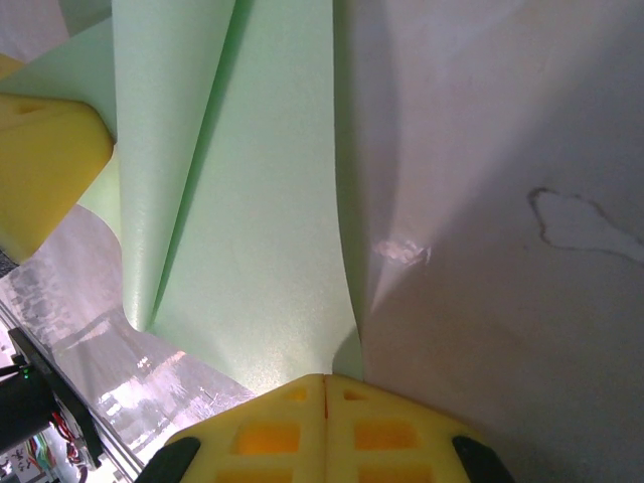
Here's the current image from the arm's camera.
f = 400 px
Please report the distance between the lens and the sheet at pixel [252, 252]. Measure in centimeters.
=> About 9.3 centimeters
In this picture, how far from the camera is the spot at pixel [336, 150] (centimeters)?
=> About 6.8 centimeters
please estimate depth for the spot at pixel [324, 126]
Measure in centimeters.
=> About 6.7 centimeters
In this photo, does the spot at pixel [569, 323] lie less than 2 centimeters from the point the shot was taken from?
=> No
